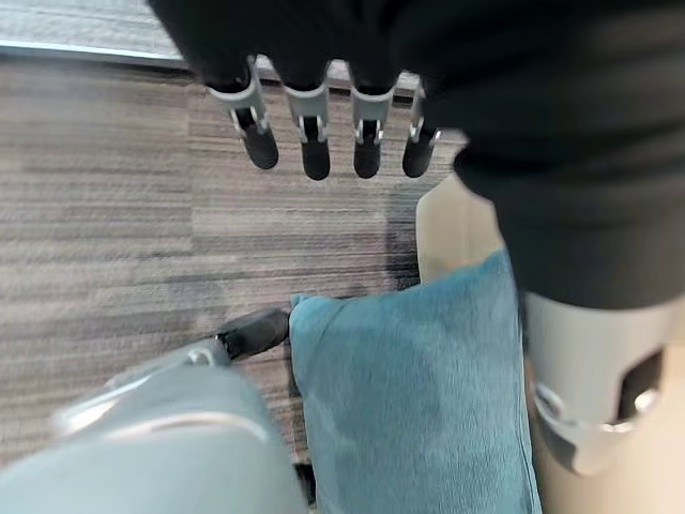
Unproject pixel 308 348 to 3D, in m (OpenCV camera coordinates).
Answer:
(-0.060, 0.105, 0.486)

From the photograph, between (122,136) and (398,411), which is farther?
(122,136)

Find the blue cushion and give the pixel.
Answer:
[416,395]

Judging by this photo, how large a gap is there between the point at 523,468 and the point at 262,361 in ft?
1.363

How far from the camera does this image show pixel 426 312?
339 mm

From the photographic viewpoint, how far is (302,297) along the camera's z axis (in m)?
0.588

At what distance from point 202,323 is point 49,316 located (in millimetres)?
210

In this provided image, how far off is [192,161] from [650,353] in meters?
0.649

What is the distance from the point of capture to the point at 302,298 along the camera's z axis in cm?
58.6

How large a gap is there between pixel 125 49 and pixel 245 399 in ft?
2.057

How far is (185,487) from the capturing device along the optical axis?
13.2cm

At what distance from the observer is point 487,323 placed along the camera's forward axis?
0.986 ft

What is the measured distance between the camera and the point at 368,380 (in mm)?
365

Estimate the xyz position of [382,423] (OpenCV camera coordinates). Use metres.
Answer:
(0.033, 0.150, 0.342)

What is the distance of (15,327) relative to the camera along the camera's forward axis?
0.481m

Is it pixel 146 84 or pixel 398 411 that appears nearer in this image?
pixel 398 411

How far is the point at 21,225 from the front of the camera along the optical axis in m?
0.498

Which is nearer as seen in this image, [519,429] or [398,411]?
[519,429]
